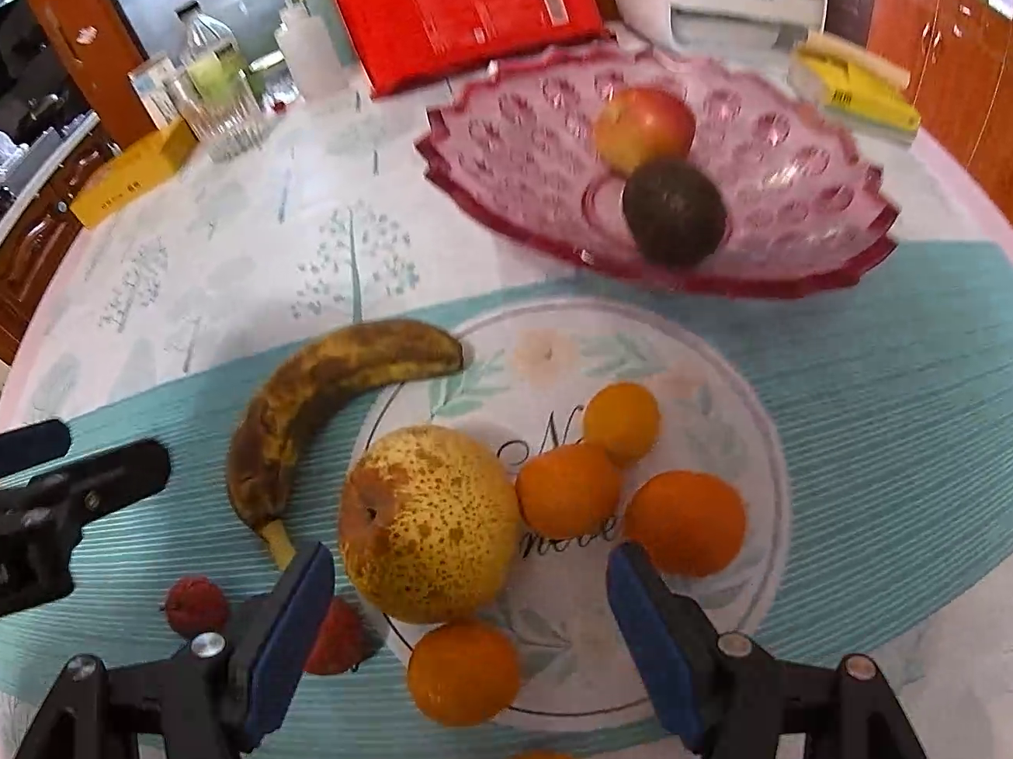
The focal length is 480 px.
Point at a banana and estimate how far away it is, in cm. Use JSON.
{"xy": [353, 360], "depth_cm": 21.7}
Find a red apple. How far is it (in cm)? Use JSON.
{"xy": [647, 122], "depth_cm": 22.9}
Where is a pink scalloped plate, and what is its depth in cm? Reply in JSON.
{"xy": [508, 150], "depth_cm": 26.6}
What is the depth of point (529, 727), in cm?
15.6
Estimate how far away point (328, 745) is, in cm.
16.2
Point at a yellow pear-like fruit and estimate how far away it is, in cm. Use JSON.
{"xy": [427, 511], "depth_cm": 14.4}
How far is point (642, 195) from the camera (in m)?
0.203
